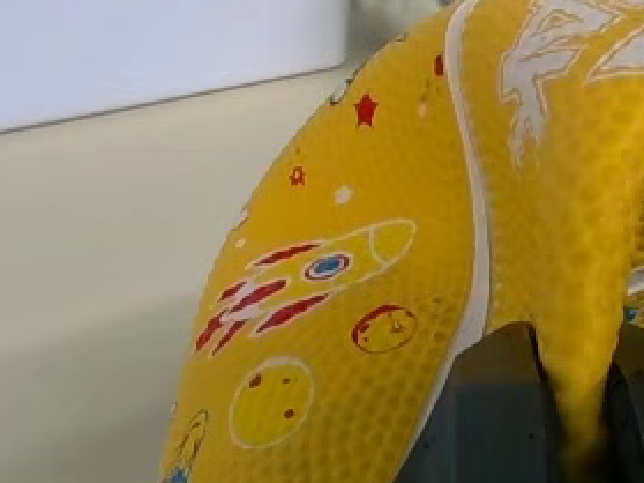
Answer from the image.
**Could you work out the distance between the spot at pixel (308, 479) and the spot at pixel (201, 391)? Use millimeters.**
Around 30 mm.

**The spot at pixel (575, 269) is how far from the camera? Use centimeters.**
Around 8.2 cm.

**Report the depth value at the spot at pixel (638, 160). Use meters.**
Around 0.084 m.

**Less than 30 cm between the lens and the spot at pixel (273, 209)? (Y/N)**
Y.

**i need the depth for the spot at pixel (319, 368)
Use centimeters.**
Around 11.4 cm.

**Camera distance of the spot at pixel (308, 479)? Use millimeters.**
Around 103 mm.

